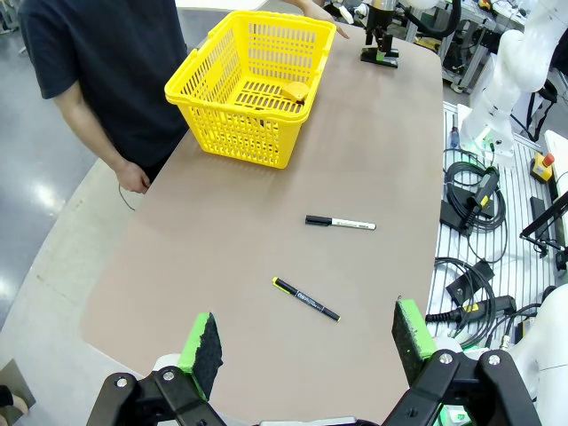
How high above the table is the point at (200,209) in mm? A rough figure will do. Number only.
0
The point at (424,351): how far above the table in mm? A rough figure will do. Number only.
433
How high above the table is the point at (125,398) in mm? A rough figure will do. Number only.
446
